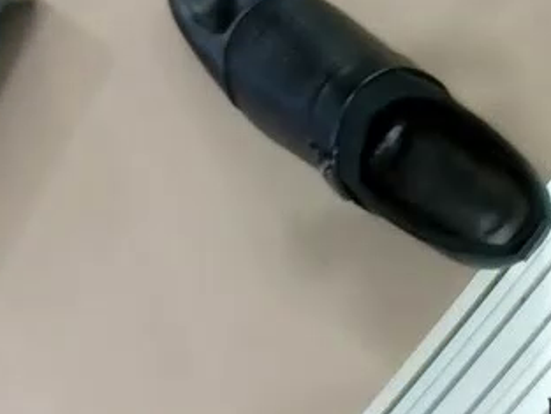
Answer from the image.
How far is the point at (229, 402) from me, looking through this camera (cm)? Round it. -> 44 cm
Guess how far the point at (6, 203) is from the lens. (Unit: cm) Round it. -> 45 cm
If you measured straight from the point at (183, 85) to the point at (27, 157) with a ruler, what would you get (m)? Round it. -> 0.13 m
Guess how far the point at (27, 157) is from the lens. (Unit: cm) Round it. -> 45 cm
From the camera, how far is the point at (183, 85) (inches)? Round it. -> 16 in
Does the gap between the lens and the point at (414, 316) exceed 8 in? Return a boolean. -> True
